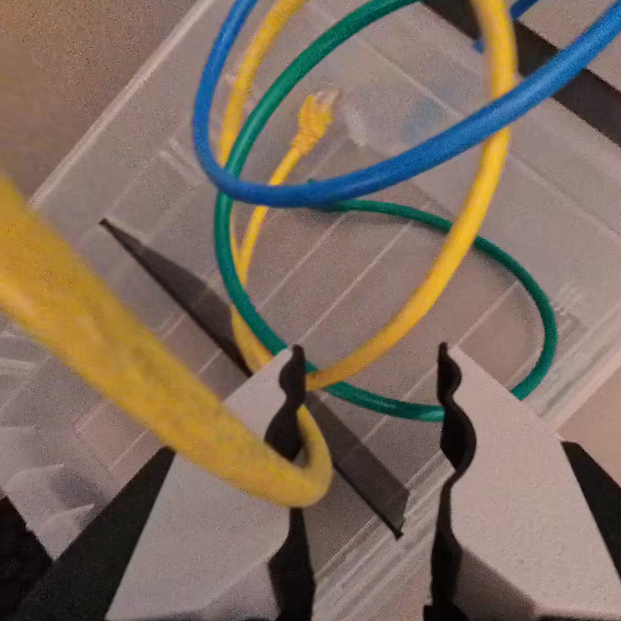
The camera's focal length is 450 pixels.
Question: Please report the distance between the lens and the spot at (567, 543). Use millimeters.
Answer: I'd say 61 millimeters.

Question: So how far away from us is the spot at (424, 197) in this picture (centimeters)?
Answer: 26.8 centimeters or so.

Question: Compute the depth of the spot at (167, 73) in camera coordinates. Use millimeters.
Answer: It's 215 millimeters away.

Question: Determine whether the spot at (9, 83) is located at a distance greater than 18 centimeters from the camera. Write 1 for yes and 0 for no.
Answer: 1

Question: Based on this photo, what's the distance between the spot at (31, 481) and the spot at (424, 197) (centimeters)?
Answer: Roughly 26.6 centimeters in a straight line.

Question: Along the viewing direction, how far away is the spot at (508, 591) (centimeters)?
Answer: I'd say 5.5 centimeters.

